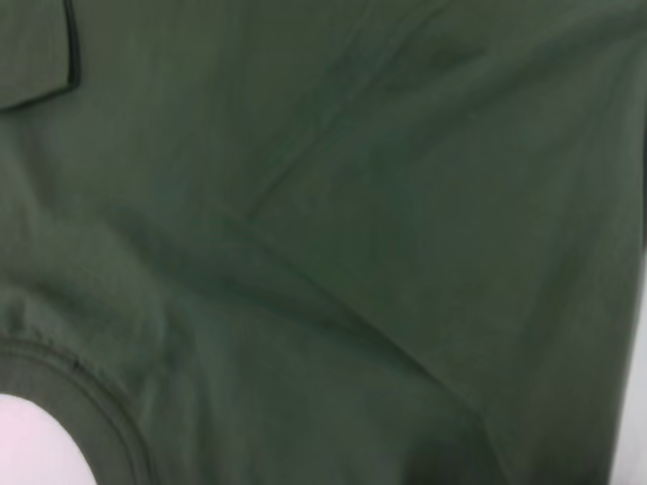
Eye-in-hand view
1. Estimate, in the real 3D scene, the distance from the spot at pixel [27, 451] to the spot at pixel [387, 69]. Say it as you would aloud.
Ten inches
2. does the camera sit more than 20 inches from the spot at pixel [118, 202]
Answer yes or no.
No
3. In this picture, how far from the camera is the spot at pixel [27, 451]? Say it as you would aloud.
Twelve inches
